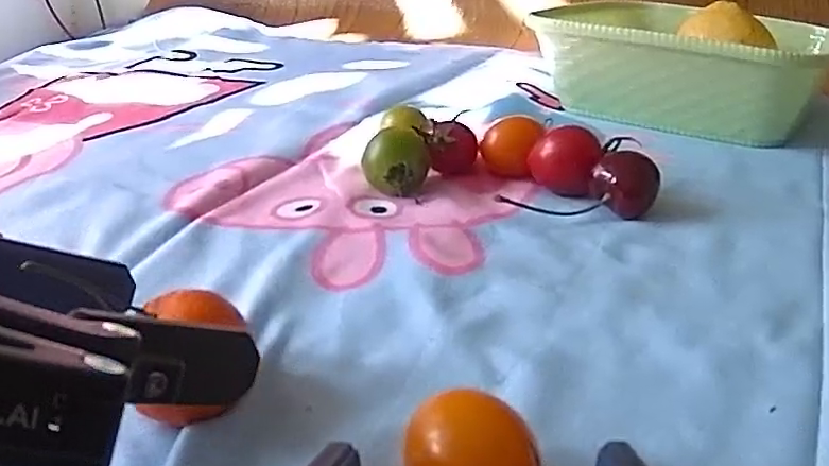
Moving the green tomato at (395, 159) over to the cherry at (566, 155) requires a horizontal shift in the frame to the right.
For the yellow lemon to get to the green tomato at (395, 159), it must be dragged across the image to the left.
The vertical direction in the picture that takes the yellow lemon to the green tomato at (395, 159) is down.
